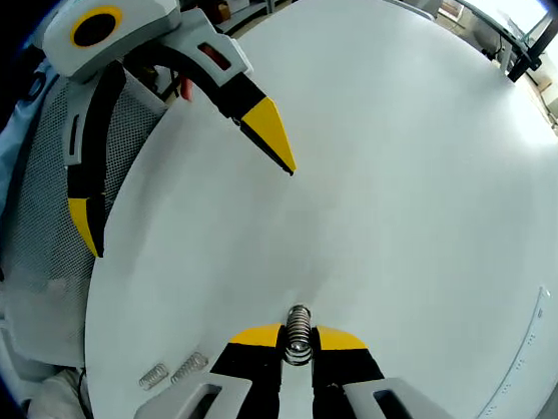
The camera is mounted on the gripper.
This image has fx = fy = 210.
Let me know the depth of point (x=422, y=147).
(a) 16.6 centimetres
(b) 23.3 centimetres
a
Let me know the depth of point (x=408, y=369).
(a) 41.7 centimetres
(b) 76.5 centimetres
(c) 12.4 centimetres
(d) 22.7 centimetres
c
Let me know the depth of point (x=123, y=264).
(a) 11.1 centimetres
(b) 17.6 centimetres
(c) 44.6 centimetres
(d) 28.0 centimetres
b
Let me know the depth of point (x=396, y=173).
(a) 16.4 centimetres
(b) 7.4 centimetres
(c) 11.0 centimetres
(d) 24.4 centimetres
a
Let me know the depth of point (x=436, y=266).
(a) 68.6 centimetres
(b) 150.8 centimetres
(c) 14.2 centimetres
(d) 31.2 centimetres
c
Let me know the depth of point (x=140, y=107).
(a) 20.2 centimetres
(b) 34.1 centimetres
a
